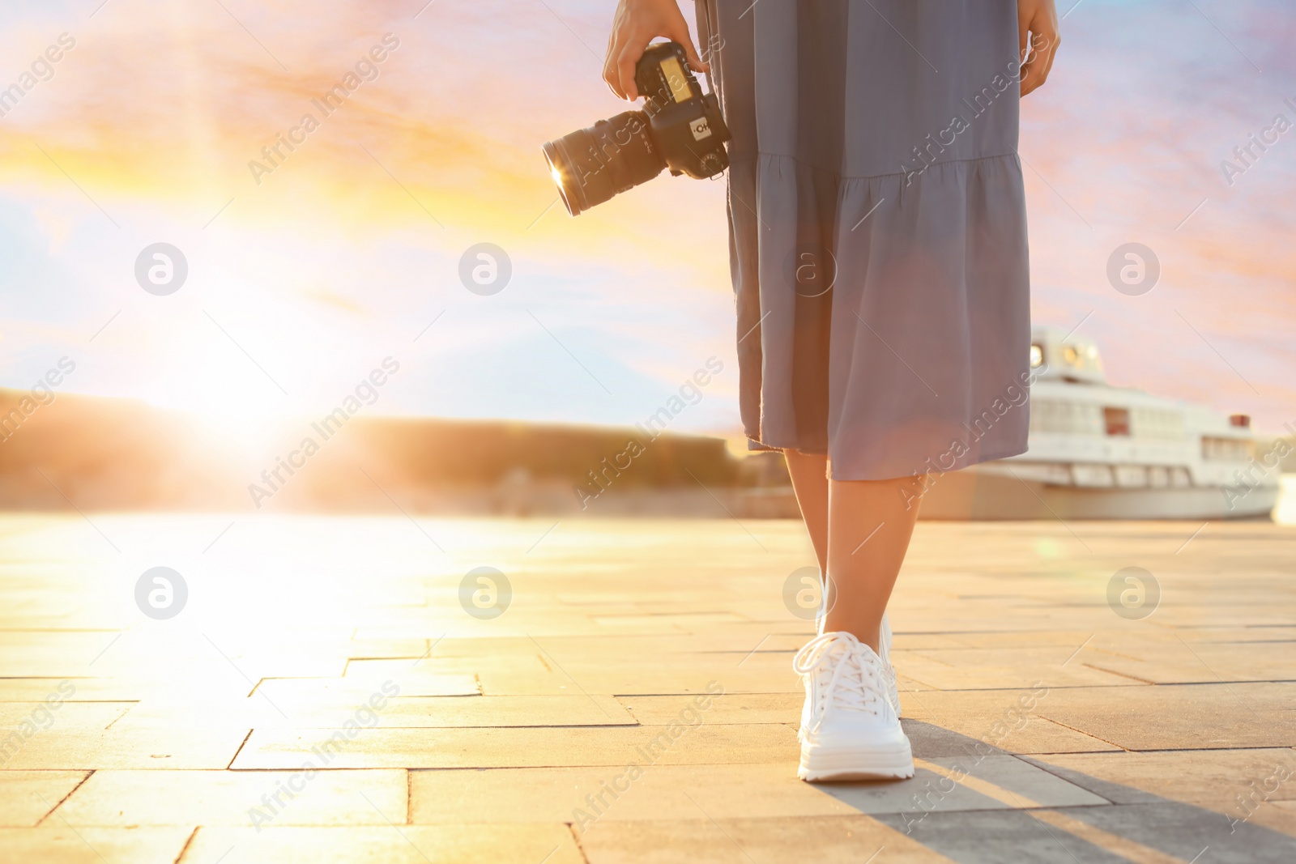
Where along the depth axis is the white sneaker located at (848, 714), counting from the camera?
1353 mm
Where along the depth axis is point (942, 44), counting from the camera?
1442 mm
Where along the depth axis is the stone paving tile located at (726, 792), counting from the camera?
1290 mm
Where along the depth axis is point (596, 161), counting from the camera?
1540 mm
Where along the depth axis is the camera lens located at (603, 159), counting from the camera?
1536 mm
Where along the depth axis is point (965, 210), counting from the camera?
1437 mm
